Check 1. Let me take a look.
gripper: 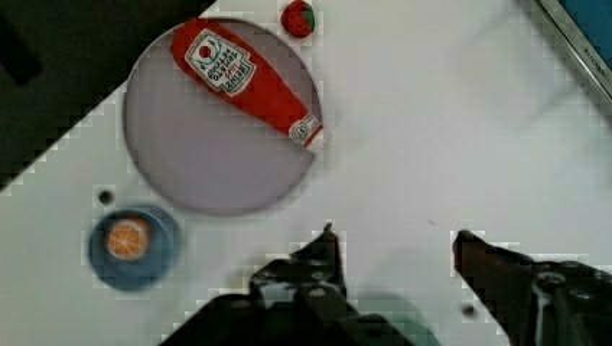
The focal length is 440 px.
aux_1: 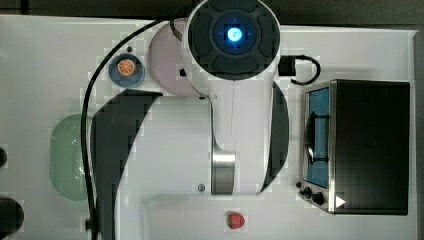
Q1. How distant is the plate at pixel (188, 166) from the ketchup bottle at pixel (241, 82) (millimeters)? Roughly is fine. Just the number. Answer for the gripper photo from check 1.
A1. 129

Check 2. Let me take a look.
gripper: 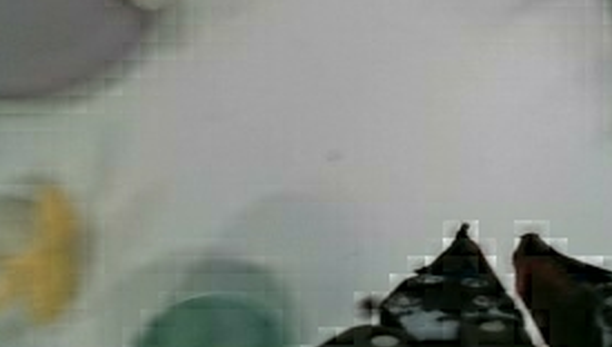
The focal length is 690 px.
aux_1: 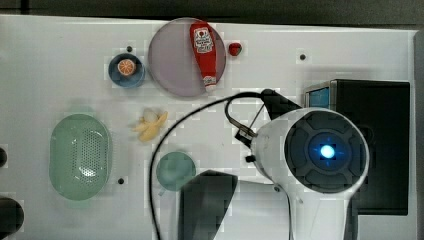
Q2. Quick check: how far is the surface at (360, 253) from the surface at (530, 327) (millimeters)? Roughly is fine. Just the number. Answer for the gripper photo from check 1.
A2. 480

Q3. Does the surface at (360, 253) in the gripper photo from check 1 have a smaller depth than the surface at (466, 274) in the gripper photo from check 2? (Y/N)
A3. N.

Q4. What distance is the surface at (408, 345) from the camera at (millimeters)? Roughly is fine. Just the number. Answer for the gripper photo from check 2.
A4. 109

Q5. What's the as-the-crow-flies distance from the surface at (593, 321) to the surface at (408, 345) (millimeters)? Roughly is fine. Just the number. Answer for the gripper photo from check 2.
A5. 44

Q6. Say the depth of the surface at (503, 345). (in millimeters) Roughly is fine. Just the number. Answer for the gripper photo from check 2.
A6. 105

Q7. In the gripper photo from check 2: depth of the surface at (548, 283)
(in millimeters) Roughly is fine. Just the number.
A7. 154

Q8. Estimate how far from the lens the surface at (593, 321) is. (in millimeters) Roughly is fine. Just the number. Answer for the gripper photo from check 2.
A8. 129

